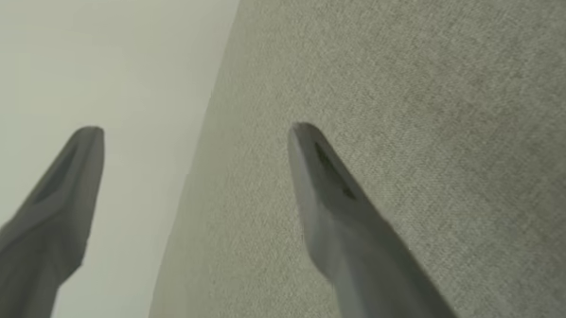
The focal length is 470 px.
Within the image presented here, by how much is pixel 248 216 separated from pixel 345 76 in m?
0.131

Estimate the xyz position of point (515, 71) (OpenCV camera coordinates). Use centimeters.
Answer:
(6.9, -2.7, 14.8)

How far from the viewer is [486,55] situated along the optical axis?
0.156 meters

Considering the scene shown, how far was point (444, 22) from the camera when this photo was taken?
0.172 m

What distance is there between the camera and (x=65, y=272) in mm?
85

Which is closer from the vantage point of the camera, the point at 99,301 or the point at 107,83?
the point at 107,83

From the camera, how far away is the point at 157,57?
2.062ft

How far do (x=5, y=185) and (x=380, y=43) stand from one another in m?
0.723

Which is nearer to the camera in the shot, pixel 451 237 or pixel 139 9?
pixel 451 237

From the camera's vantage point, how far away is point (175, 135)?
72.5 cm

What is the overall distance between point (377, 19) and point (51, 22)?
0.508 meters

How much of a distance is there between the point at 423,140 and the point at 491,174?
0.030 m

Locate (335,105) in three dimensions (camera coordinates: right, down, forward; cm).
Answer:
(2.5, -2.6, 23.0)

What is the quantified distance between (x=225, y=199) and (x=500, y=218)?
0.239 m

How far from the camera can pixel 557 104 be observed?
5.37 inches

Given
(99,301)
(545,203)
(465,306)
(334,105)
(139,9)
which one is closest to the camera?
(545,203)

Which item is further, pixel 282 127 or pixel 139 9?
pixel 139 9

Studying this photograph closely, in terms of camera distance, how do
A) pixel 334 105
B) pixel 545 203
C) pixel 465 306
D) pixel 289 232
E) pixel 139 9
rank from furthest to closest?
pixel 139 9 > pixel 289 232 > pixel 334 105 > pixel 465 306 > pixel 545 203

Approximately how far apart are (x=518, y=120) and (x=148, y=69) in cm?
56.7

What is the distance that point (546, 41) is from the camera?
5.48 inches

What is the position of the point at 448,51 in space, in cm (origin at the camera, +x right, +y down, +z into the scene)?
(5.8, -3.8, 17.0)

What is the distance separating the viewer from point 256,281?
29.5 cm

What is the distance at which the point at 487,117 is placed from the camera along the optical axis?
156 mm
